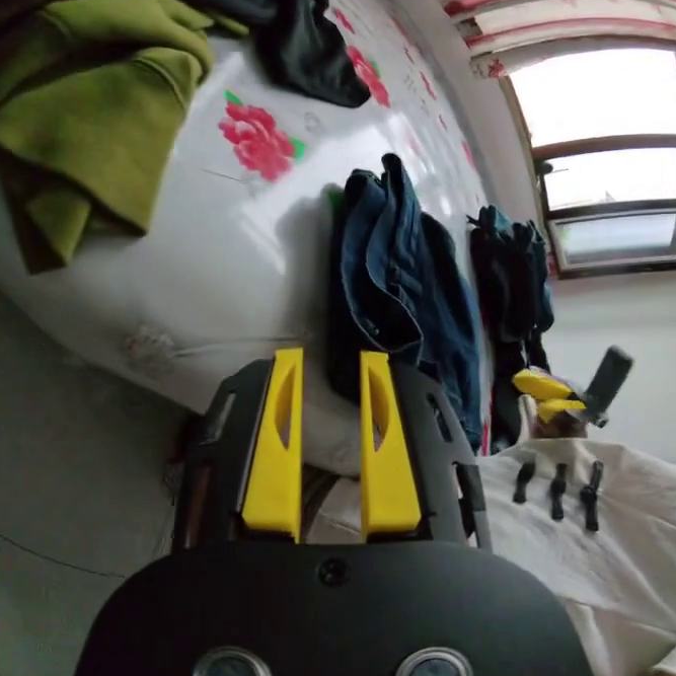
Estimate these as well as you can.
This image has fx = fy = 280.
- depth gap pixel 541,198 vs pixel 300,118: 1.4 m
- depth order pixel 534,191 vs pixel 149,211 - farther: pixel 534,191
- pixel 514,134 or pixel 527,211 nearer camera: pixel 514,134
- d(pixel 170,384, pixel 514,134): 2.0 m
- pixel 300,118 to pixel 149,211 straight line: 0.2 m
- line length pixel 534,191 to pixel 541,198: 0.3 m
